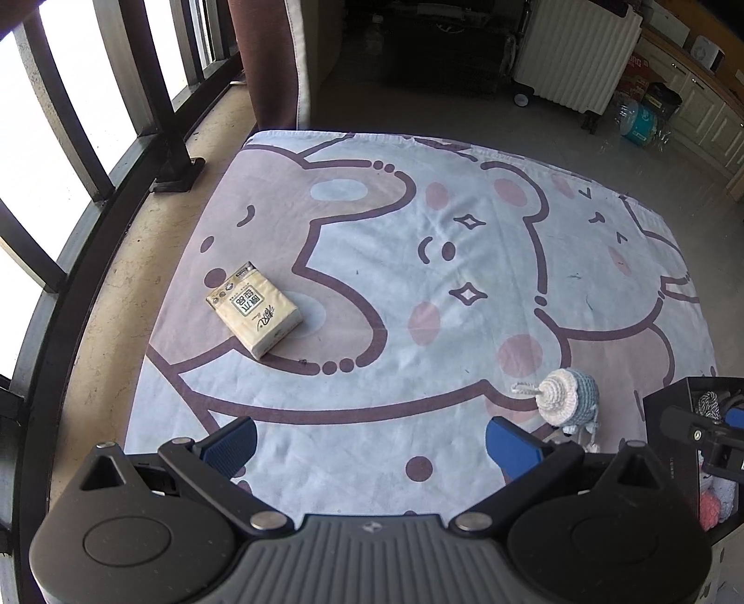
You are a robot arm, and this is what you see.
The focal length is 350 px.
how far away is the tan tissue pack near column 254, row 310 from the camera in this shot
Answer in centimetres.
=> ~27.8cm
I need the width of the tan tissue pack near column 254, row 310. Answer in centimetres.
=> ~5.4cm
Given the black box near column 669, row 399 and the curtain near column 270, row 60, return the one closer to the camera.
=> the black box
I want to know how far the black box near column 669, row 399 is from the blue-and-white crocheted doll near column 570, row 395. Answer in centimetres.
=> ~14.3cm
